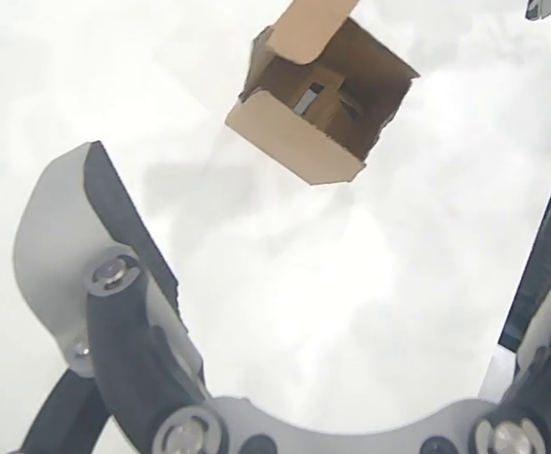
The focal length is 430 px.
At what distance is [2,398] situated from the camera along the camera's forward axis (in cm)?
29.3

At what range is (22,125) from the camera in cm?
28.4

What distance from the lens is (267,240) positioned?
323 mm

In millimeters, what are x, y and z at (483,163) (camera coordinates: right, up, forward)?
(188, 55, 361)

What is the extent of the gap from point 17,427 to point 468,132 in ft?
1.271

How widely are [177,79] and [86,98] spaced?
58mm

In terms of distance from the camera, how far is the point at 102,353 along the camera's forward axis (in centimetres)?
7.6

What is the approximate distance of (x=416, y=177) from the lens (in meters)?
0.346

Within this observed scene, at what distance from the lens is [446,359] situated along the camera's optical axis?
1.188 feet

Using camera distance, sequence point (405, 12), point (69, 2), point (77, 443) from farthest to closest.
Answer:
point (405, 12), point (69, 2), point (77, 443)

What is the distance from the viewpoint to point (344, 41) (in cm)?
26.7

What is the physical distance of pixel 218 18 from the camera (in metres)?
0.304

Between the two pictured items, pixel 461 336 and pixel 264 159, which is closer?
pixel 264 159

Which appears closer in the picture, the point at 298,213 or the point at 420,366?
the point at 298,213

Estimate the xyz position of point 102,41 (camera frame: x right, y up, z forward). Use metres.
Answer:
(-0.117, 0.124, 0.289)

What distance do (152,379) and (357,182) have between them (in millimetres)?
280

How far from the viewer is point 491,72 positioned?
1.172 feet

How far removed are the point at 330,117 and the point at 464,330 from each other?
8.58 inches

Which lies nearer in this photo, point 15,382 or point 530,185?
point 15,382

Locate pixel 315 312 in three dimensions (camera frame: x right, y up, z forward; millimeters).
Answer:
(30, -64, 334)

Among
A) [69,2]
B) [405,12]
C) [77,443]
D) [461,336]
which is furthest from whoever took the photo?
[461,336]

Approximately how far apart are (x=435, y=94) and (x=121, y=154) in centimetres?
25.3

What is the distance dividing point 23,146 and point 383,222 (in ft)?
0.834
